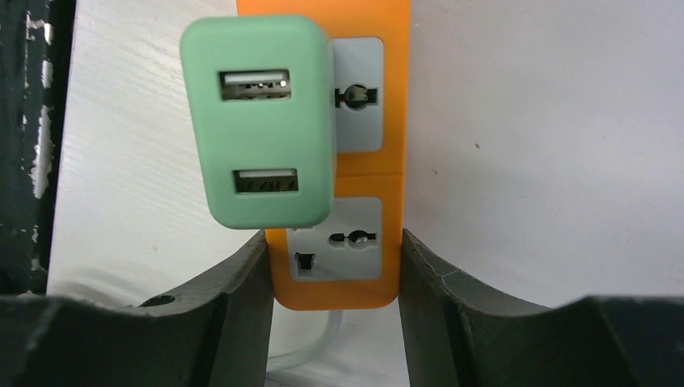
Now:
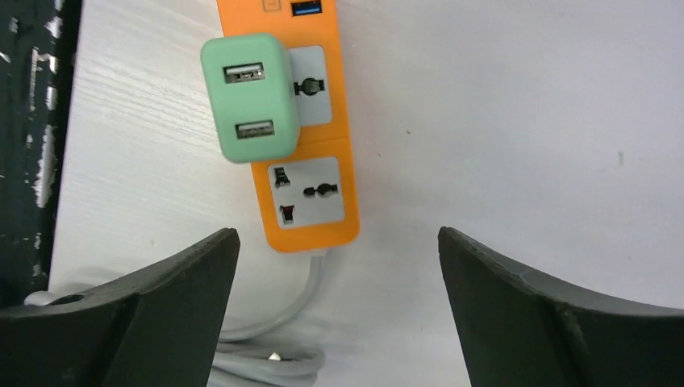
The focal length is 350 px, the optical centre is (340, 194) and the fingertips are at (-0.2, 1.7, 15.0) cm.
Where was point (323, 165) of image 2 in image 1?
[361, 207]
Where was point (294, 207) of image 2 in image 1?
[315, 256]
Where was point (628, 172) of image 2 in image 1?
out of view
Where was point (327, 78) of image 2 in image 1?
[382, 88]
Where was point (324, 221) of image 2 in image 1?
[352, 278]
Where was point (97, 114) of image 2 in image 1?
[96, 96]
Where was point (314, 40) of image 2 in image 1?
[373, 29]
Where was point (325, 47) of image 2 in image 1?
[386, 42]
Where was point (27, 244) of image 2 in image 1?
[24, 236]
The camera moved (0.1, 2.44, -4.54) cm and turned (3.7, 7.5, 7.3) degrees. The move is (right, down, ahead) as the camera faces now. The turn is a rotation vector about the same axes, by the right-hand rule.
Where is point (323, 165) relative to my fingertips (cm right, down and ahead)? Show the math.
In image 1: (361, 207)
Lens distortion: small
Corrected for the turn = (361, 207) rotated by (-3.7, -7.5, -7.3) degrees = (318, 230)
Disparity in y = 230 − 165 = 65 px
Pixels from centre = 230 − 194 = 36 px
Depth = (focal length × move down − pixels from centre × move ahead) / disparity = (350 × 2.44 − 36 × (-4.54)) / 65 = (854 − (-163.44)) / 65 = 1017.44 / 65 = 15.7 cm
Right of the camera = (x − centre x) × depth / focal length = (323 − 340) × 15.7 / 350 = -0.8 cm
Down from the camera = (y − centre y) × depth / focal length = (165 − 194) × 15.7 / 350 = -1.3 cm
Offset = (right, down, depth) − fingertips = (-0.8, -1.3, 15.7) − (-0.2, 1.7, 15.0) = (-0.6, -3.0, 0.7) cm
Between the fingers? no
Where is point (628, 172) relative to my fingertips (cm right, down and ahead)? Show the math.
In image 1: out of view, so can't triangulate
Depth by eye ≈ 21.7 cm
Right of the camera ≈ 18.1 cm
Down from the camera ≈ -1.4 cm
Offset = (right, down, depth) − fingertips = (18.1, -1.4, 21.7) − (-0.2, 1.7, 15.0) = (18.3, -3.1, 6.7) cm
Between the fingers? no
